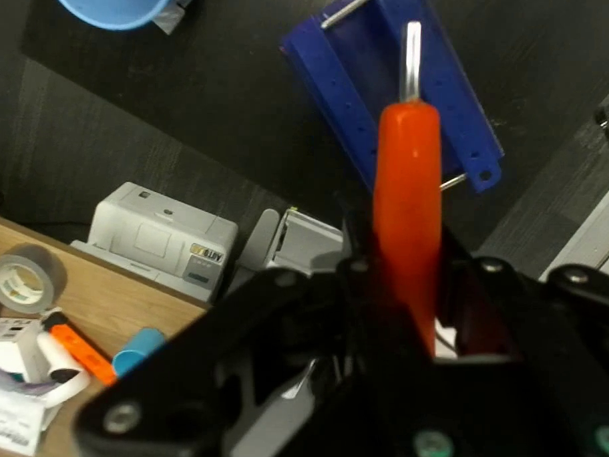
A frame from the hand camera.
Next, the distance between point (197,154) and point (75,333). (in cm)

Somewhere around 72.9 cm.

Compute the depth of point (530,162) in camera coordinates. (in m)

The camera is 0.468 m from point (530,162).

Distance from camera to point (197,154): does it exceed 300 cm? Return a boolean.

false

